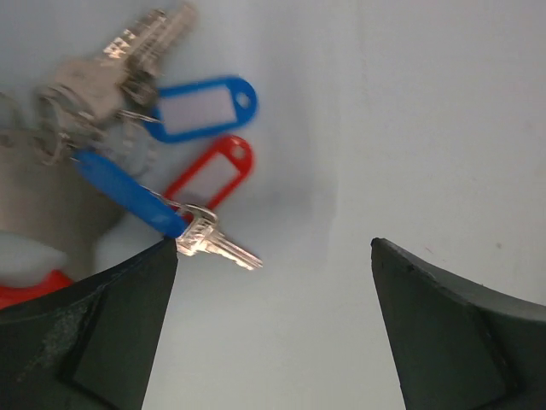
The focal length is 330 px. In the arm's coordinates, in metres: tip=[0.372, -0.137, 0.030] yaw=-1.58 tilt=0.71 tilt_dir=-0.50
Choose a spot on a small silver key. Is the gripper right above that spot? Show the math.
Small silver key: pixel (217, 245)
Going straight down, the gripper lands at: (257, 232)
Gap right in the image ≈ -0.021 m
Gap up in the image ≈ -0.003 m
Image right, in the arm's axes = (cos(yaw), sin(yaw)) = (cos(-1.58), sin(-1.58)) = (-0.009, -1.000)
Image up, in the arm's axes = (-sin(yaw), cos(yaw)) = (1.000, -0.009)
Move = gap right × image right + gap up × image up = -0.021 × (-0.009, -1.000) + (-0.003) × (1.000, -0.009) = (-0.003, 0.021) m
Target = tip + move = (0.372, -0.137) + (-0.003, 0.021) = (0.369, -0.116) m
Distance to move = √((-0.003)² + 0.021²) = 0.021 m
Lined up (within 0.02 m)? 0.021 ≥ 0.02, so no
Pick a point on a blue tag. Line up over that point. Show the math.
Blue tag: pixel (200, 108)
Going straight down, the gripper lands at: (257, 232)
Gap right in the image ≈ -0.025 m
Gap up in the image ≈ 0.060 m
Image right, in the arm's axes = (cos(yaw), sin(yaw)) = (cos(-1.58), sin(-1.58)) = (-0.009, -1.000)
Image up, in the arm's axes = (-sin(yaw), cos(yaw)) = (1.000, -0.009)
Move = gap right × image right + gap up × image up = -0.025 × (-0.009, -1.000) + 0.060 × (1.000, -0.009) = (0.060, 0.024) m
Target = tip + move = (0.372, -0.137) + (0.060, 0.024) = (0.432, -0.113) m
Distance to move = √(0.060² + 0.024²) = 0.065 m
Lined up to begin with (within 0.02 m)? 0.065 ≥ 0.02, so no
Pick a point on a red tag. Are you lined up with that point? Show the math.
Red tag: pixel (211, 175)
Going straight down, the gripper lands at: (257, 232)
Gap right in the image ≈ -0.022 m
Gap up in the image ≈ 0.032 m
Image right, in the arm's axes = (cos(yaw), sin(yaw)) = (cos(-1.58), sin(-1.58)) = (-0.009, -1.000)
Image up, in the arm's axes = (-sin(yaw), cos(yaw)) = (1.000, -0.009)
Move = gap right × image right + gap up × image up = -0.022 × (-0.009, -1.000) + 0.032 × (1.000, -0.009) = (0.032, 0.022) m
Target = tip + move = (0.372, -0.137) + (0.032, 0.022) = (0.404, -0.115) m
Distance to move = √(0.032² + 0.022²) = 0.039 m
Lined up (within 0.02 m)? 0.039 ≥ 0.02, so no
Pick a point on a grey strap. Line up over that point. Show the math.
Grey strap: pixel (47, 205)
Going straight down, the gripper lands at: (257, 232)
Gap right in the image ≈ -0.086 m
Gap up in the image ≈ 0.025 m
Image right, in the arm's axes = (cos(yaw), sin(yaw)) = (cos(-1.58), sin(-1.58)) = (-0.009, -1.000)
Image up, in the arm's axes = (-sin(yaw), cos(yaw)) = (1.000, -0.009)
Move = gap right × image right + gap up × image up = -0.086 × (-0.009, -1.000) + 0.025 × (1.000, -0.009) = (0.026, 0.086) m
Target = tip + move = (0.372, -0.137) + (0.026, 0.086) = (0.398, -0.051) m
Distance to move = √(0.026² + 0.086²) = 0.090 m
Lined up to begin with (within 0.02 m)? 0.090 ≥ 0.02, so no
